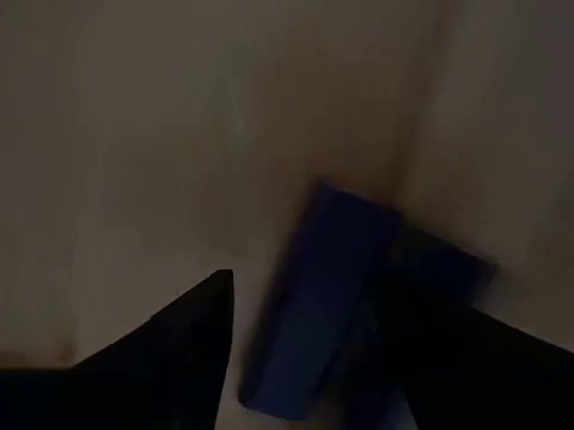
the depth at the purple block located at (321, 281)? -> 10.9 cm
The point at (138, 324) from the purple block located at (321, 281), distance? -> 6.4 cm
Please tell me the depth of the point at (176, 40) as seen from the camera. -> 9.9 cm
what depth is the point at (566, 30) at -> 10.1 cm
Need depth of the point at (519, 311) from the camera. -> 12.8 cm
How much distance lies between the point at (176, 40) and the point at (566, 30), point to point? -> 9.9 cm
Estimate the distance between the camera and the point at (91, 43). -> 9.8 cm
